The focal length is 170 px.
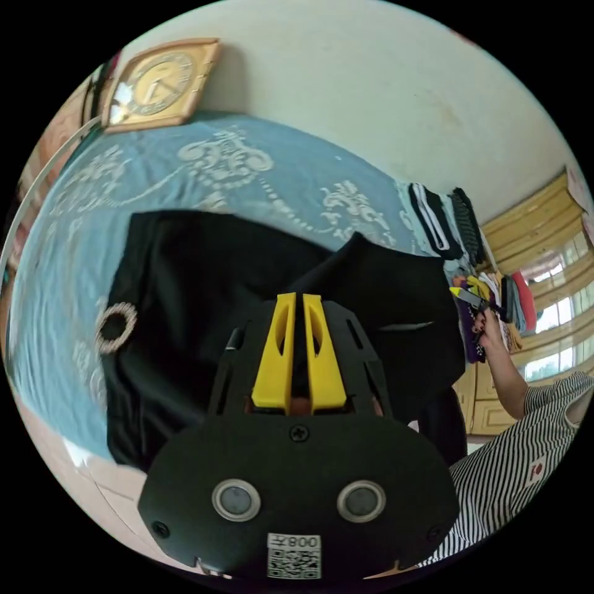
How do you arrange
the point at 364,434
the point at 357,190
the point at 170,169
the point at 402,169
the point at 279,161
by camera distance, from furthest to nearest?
the point at 402,169 > the point at 357,190 > the point at 279,161 > the point at 170,169 > the point at 364,434

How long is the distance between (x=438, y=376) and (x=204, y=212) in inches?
34.96

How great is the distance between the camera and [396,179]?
2.758 ft

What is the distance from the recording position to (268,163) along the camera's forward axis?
17.67 inches

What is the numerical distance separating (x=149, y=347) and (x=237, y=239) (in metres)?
0.248

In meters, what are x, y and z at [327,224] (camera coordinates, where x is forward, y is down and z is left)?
(0.470, -0.221, -0.082)

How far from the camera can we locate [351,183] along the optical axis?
1.961ft

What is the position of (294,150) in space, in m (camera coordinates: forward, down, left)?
(0.519, -0.579, 0.016)

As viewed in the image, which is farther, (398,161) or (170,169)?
(398,161)

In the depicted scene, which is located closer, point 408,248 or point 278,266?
point 278,266

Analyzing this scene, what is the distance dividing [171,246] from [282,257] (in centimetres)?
21.8

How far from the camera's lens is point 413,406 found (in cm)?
40.8

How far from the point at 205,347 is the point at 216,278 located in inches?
4.68

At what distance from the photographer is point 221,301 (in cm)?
27.5

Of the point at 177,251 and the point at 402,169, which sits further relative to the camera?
the point at 402,169

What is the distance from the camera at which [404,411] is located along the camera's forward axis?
0.390 m

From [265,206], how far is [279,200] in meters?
0.052

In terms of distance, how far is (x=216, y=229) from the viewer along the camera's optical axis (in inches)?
11.82

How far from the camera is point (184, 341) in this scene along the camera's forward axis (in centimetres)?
23.2

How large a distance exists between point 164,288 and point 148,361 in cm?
12.1

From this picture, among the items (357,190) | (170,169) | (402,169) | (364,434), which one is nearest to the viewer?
(364,434)

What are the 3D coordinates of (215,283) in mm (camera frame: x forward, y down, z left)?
(278, -31, 144)

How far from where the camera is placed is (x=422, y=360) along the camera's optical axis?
471mm
